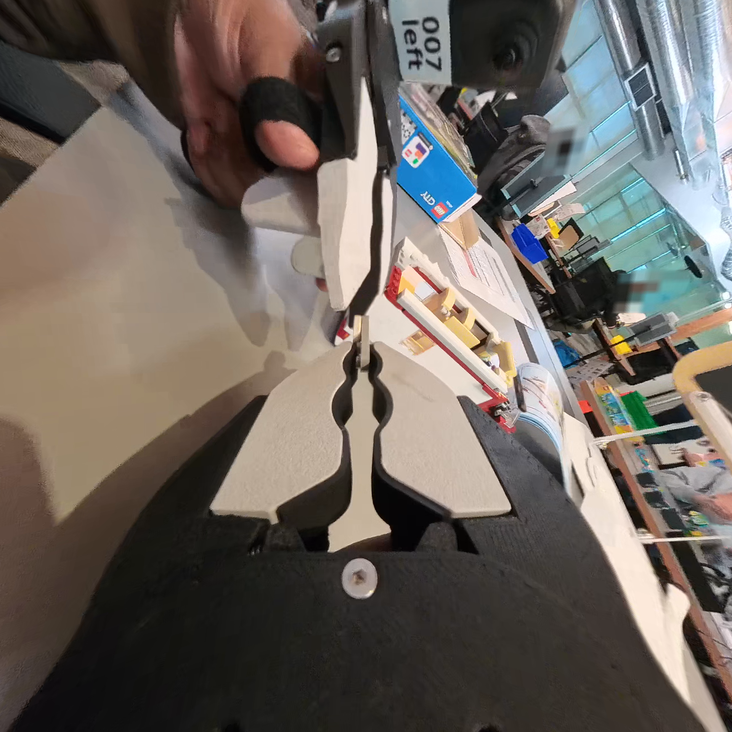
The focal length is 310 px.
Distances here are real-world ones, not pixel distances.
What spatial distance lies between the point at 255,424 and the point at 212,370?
83 mm

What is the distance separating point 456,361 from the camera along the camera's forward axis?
0.204m

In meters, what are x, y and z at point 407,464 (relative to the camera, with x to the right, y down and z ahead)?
(0.010, 0.024, 0.074)

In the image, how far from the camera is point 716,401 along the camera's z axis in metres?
0.429

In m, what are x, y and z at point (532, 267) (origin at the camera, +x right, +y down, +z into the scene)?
(1.249, -0.744, 2.311)

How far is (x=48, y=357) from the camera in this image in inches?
4.49

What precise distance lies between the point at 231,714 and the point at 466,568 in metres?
0.037

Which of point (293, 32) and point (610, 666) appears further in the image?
point (293, 32)

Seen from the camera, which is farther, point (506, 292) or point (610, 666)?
point (506, 292)

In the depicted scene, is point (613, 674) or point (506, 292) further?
point (506, 292)

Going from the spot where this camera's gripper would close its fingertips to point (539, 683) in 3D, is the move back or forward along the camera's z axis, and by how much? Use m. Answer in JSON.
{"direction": "back", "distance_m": 0.105}

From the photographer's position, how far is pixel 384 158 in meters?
0.169

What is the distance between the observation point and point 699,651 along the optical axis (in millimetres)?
1087

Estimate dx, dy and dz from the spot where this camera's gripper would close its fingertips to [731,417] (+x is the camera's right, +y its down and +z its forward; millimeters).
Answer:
(492, 77, 268)

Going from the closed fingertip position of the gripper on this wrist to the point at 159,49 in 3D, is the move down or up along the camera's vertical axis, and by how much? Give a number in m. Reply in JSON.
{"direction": "up", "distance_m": 0.139}

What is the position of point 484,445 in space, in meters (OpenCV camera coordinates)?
(0.030, 0.020, 0.079)

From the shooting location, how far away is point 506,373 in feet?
0.745

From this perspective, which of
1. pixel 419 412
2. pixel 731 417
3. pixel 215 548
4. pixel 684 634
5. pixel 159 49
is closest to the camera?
pixel 215 548

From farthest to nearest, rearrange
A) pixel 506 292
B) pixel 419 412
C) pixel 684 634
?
pixel 684 634 → pixel 506 292 → pixel 419 412

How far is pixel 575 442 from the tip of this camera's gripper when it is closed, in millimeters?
486

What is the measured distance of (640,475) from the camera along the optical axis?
4.404ft

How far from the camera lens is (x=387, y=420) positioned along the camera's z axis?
0.283 feet

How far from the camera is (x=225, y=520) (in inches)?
2.46

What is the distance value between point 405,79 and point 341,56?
0.092 metres

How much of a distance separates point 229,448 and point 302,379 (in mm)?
33

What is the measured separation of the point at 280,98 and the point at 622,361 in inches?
186.77

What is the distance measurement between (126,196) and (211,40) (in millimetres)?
84
